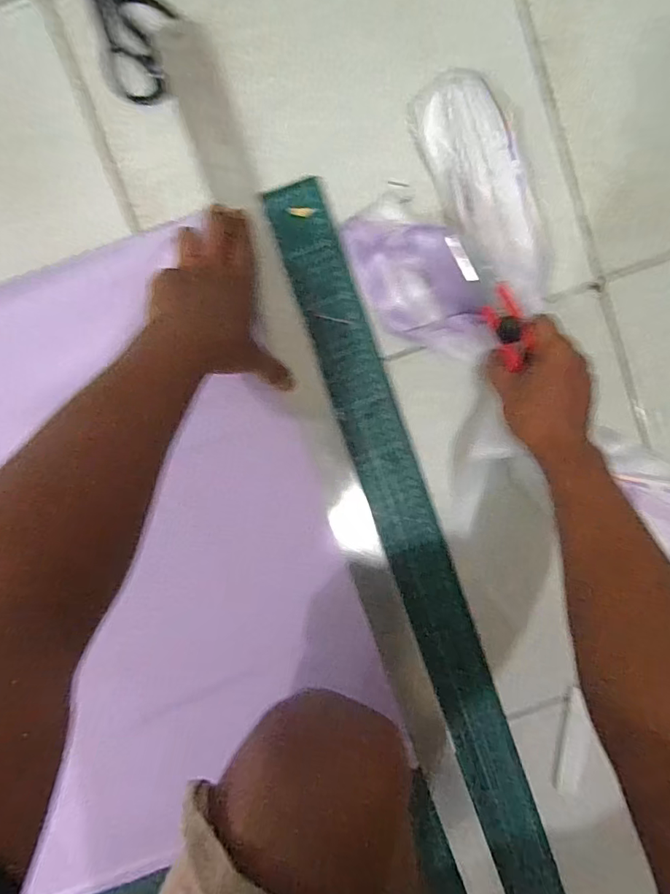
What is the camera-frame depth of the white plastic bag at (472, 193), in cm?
44.7
